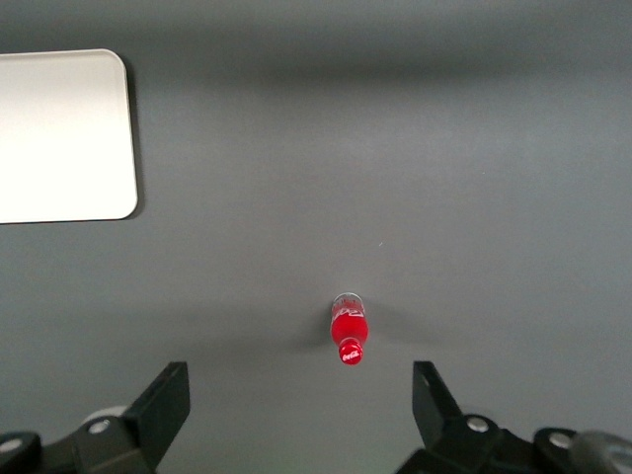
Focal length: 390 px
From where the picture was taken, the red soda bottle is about 52.9 cm away.
